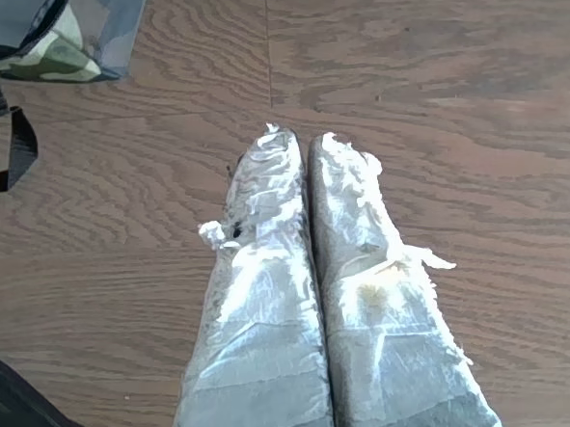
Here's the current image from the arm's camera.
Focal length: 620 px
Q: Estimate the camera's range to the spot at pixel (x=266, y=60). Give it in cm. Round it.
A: 59 cm
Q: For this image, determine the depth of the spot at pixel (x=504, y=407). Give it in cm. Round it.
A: 59 cm
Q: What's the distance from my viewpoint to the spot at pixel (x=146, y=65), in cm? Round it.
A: 59 cm
